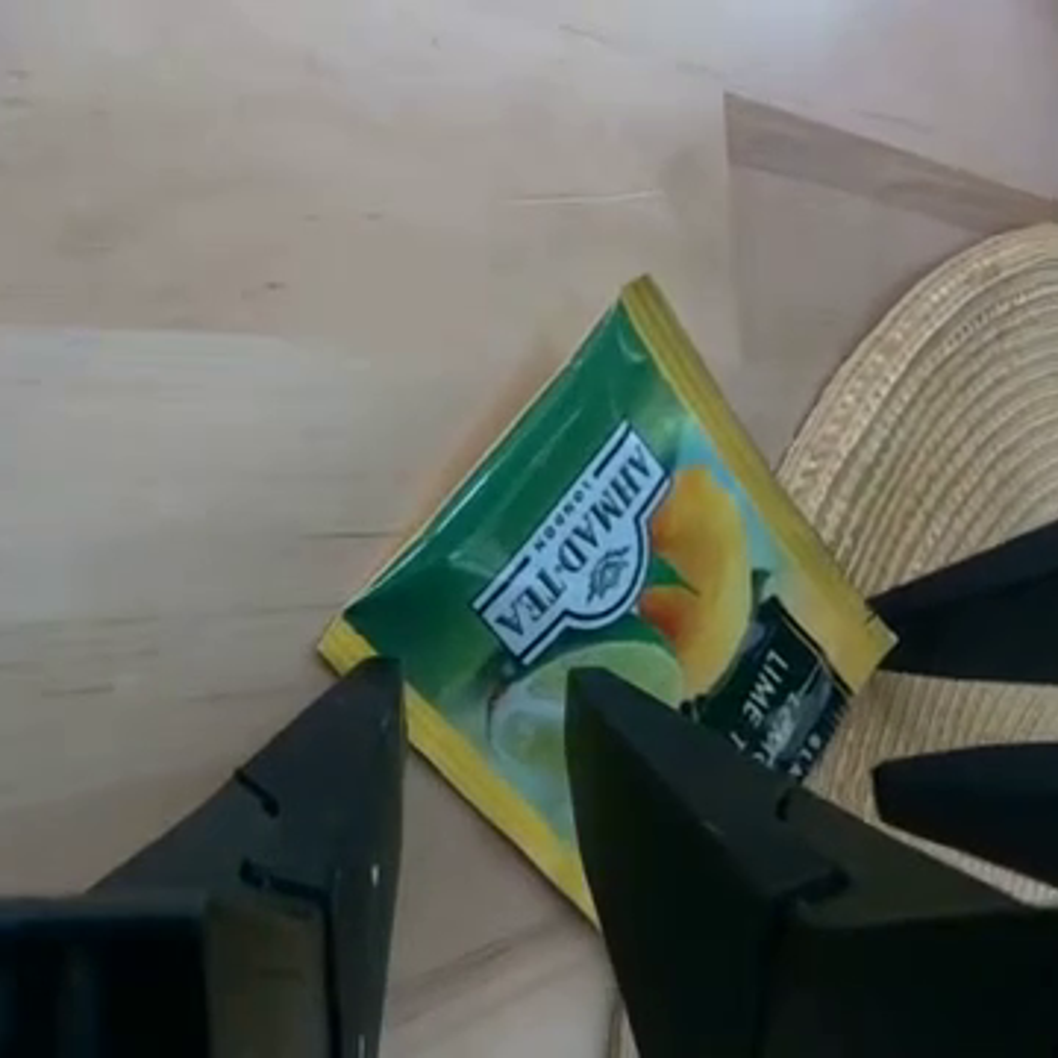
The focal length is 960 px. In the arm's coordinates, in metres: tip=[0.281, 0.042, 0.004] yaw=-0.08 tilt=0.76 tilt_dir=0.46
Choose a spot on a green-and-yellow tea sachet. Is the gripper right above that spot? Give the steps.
Green-and-yellow tea sachet: at (630, 574)
Spot straight below the gripper: (486, 703)
Gap right in the image ≈ 0.021 m
Gap up in the image ≈ 0.015 m
Image right, in the arm's axes = (cos(yaw), sin(yaw)) = (cos(-0.08), sin(-0.08)) = (0.997, -0.080)
Image up, in the arm's axes = (-sin(yaw), cos(yaw)) = (0.080, 0.997)
Move = gap right × image right + gap up × image up = 0.021 × (0.997, -0.080) + 0.015 × (0.080, 0.997) = (0.022, 0.013) m
Target = tip + move = (0.281, 0.042) + (0.022, 0.013) = (0.303, 0.055) m
Length of the move = √(0.022² + 0.013²) = 0.026 m
Lined up (within 0.02 m)? 0.026 ≥ 0.02, so no
